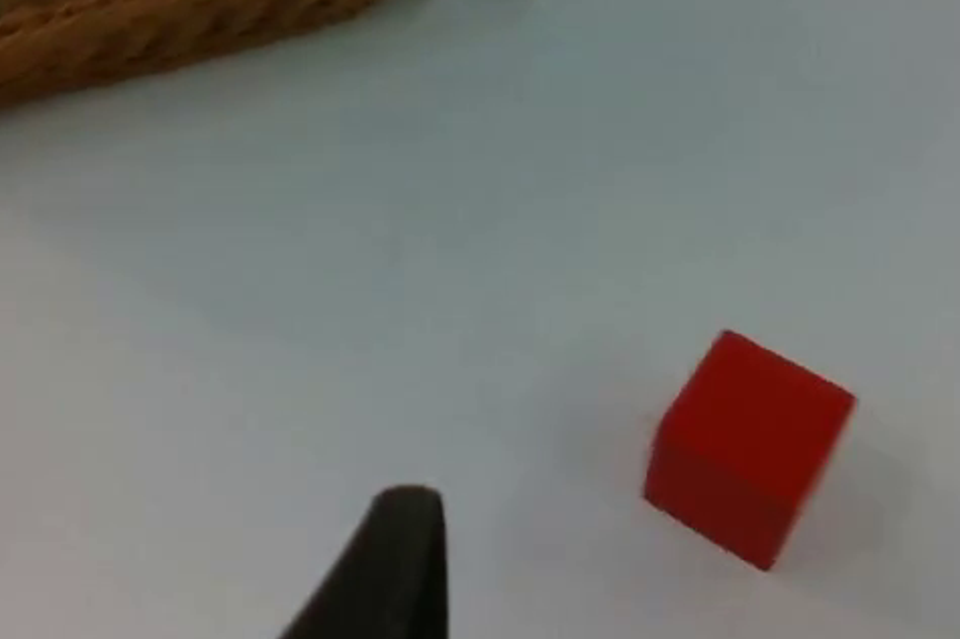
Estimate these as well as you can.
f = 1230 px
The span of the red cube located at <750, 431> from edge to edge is 4.9cm.
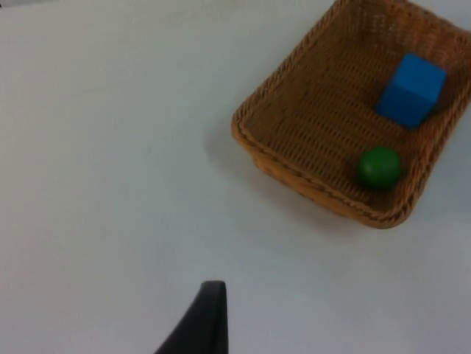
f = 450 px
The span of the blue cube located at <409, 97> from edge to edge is 5.1cm.
